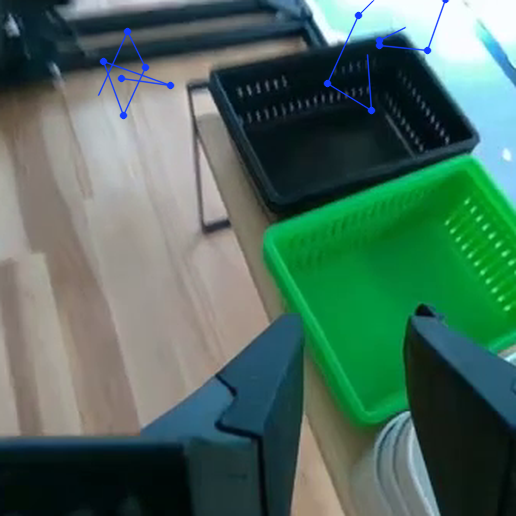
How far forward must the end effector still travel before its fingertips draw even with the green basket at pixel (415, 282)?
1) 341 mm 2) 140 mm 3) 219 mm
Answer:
3
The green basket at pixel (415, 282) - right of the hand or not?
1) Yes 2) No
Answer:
1
